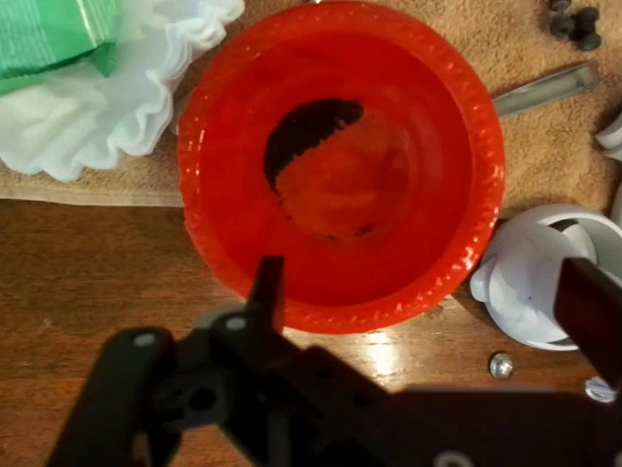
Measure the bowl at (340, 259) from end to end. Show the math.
True size: about 14.9 cm
Opposite edges: (327, 2), (356, 333)
Size in the image = sqrt((356 - 327)^2 + (333 - 2)^2) = 332 px
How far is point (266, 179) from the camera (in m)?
0.278
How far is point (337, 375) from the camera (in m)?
0.090
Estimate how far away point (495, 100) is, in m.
0.313
